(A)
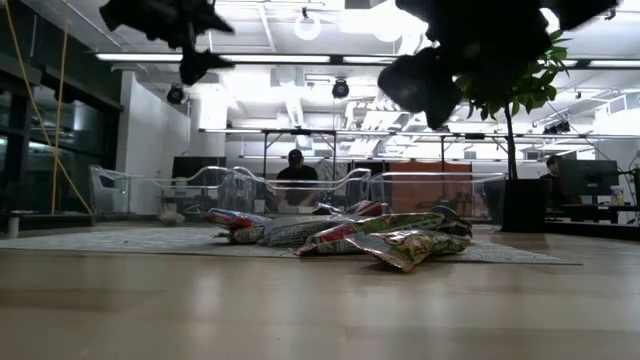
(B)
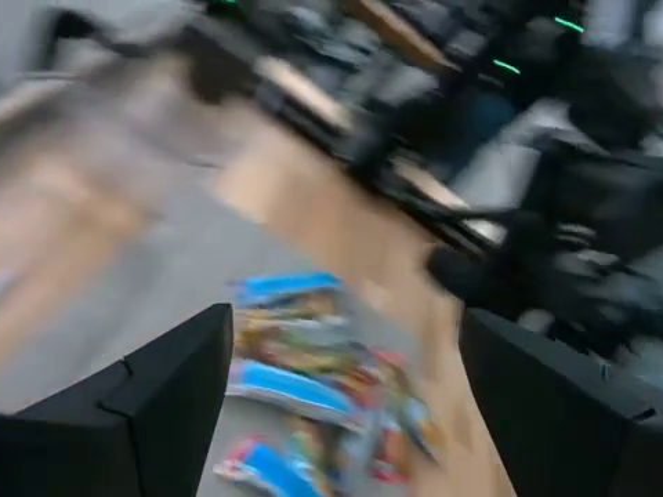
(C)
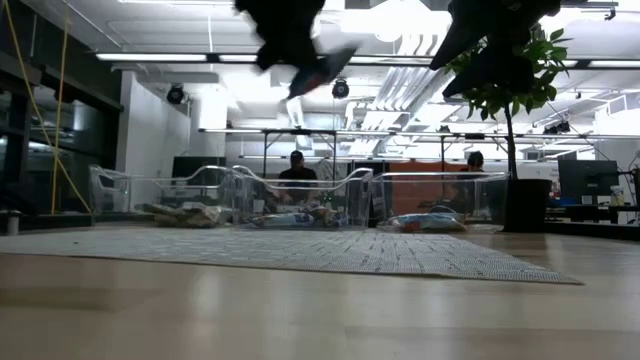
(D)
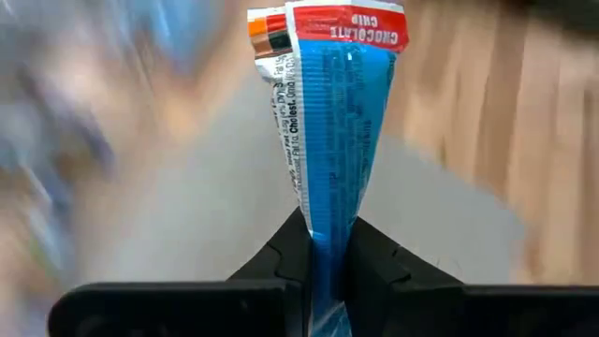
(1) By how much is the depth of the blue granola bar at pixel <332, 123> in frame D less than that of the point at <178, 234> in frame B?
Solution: 40.1 centimeters
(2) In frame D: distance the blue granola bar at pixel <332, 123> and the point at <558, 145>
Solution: About 42.6 centimeters
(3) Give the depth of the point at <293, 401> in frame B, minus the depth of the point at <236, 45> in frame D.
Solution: 6.8 centimeters
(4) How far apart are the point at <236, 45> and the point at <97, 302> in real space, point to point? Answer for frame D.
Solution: About 33.5 centimeters
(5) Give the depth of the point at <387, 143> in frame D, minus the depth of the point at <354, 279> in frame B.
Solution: -27.5 centimeters
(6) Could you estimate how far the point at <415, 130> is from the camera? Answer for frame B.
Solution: About 68.3 centimeters
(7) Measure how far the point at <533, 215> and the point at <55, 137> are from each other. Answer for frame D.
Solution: About 49.0 centimeters
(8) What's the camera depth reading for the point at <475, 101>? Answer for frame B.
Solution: About 62.0 centimeters
